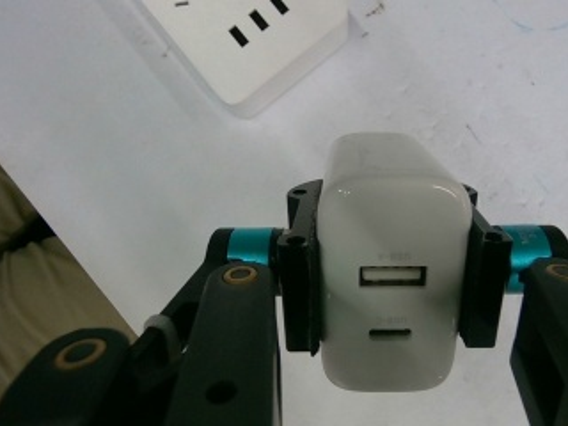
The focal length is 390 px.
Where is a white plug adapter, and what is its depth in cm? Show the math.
Position in the image: (394, 208)
Edges: (320, 258), (463, 267)
Apparent size = sqrt((463 - 320)^2 + (267 - 258)^2) = 143 px
Real size ≈ 3.2 cm
Distance from the camera = focal length * real size / apparent size = 390 * 3.2 / 143 = 8.7 cm
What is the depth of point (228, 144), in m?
0.234
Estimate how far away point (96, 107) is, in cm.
23.4
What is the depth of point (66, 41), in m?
0.235
